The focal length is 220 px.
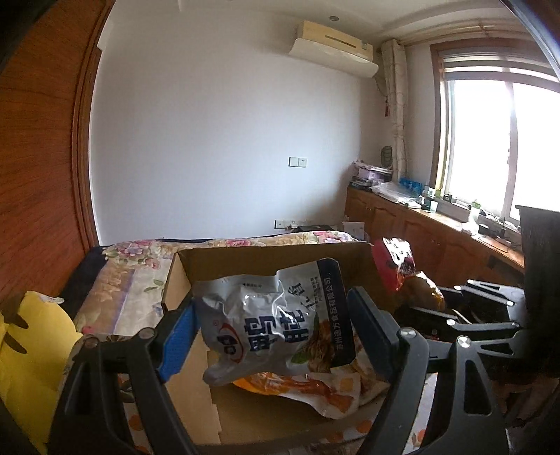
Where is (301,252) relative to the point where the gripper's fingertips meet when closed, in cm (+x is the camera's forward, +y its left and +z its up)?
(18.2, -3.4, 0.5)

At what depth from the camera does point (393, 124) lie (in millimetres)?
1662

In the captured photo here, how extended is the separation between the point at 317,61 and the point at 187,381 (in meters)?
2.264

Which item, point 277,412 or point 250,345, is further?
point 277,412

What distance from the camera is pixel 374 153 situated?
2091 mm

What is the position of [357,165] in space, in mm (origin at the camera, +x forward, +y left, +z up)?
(2019, -806, 682)

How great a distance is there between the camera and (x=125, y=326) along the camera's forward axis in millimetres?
483

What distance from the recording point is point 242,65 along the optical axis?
140.2 centimetres

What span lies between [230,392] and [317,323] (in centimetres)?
18.8

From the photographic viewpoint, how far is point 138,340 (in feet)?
0.209

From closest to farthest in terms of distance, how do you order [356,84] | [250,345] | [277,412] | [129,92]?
[250,345] → [277,412] → [129,92] → [356,84]

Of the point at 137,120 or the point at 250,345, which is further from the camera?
the point at 137,120

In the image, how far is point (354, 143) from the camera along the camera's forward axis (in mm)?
1981

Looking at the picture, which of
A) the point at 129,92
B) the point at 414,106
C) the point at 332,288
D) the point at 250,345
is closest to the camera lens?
the point at 250,345

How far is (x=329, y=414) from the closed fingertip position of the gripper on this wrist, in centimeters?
17.0

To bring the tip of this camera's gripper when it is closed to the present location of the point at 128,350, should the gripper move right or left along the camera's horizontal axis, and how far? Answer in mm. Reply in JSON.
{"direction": "left", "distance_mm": 56}

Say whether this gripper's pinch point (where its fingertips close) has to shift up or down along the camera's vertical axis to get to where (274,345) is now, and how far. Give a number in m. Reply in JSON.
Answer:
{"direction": "down", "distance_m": 0.019}

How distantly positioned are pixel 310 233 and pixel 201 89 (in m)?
1.445

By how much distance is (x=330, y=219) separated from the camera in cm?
223.9

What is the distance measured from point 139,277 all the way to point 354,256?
80.7 centimetres

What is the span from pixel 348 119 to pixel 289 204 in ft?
3.479

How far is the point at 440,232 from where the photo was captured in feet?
3.758

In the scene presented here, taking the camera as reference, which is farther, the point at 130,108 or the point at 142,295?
the point at 130,108

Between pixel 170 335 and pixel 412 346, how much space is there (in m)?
0.094

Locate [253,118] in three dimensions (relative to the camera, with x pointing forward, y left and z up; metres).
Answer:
(1.633, 0.212, 0.965)

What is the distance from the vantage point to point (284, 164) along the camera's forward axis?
187.3 cm

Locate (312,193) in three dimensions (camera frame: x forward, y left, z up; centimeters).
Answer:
(206.3, -33.1, 38.4)
